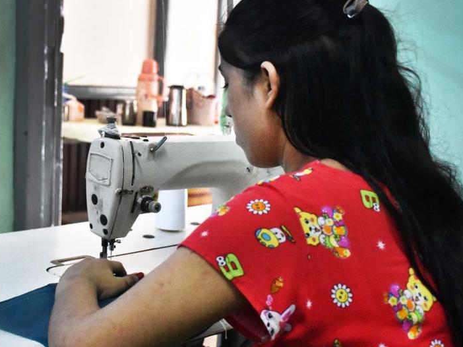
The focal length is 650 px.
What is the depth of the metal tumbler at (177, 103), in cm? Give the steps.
Opposite edges: (178, 85), (176, 126)
Actual size ≈ 25.1 cm
Size in the image = √((178 - 176)² + (126 - 85)²) = 41 px
Distance = focal length × actual size / size in the image = 650 × 25.1 / 41 = 397.9 cm
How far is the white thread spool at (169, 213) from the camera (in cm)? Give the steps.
Opposite edges: (171, 189), (171, 232)
Actual size ≈ 11.9 cm
Size in the image = 232 - 189 = 43 px
Distance = focal length × actual size / size in the image = 650 × 11.9 / 43 = 179.9 cm
